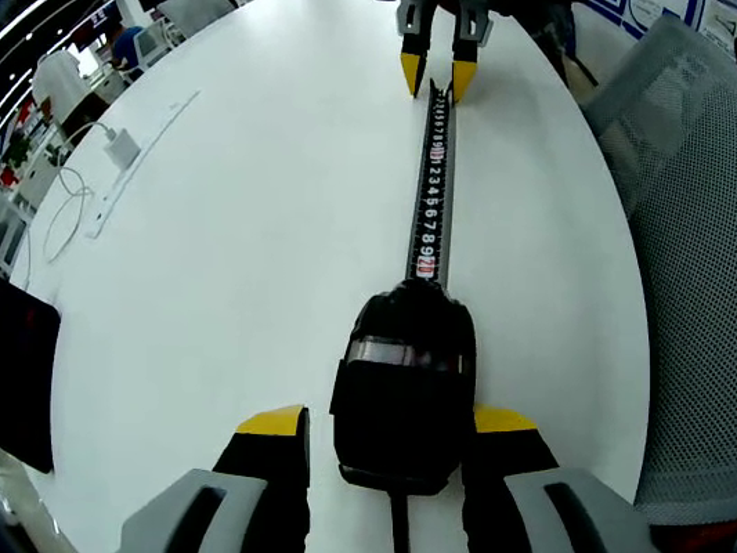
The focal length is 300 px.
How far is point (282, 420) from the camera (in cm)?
8.6
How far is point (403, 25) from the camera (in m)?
0.220
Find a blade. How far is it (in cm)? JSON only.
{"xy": [432, 190], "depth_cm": 20.5}
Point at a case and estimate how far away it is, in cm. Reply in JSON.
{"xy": [403, 385], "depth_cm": 7.5}
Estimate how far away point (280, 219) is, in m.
0.213
